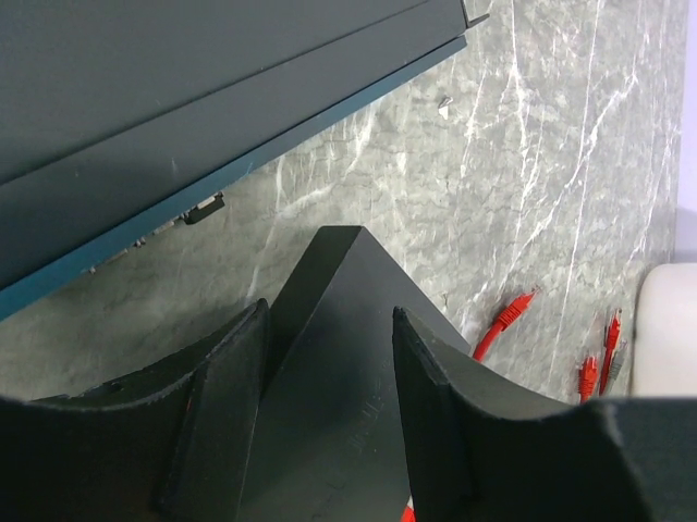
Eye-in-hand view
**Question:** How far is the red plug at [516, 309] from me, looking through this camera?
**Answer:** about 279 mm

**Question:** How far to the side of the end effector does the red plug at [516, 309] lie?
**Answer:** right: 116 mm

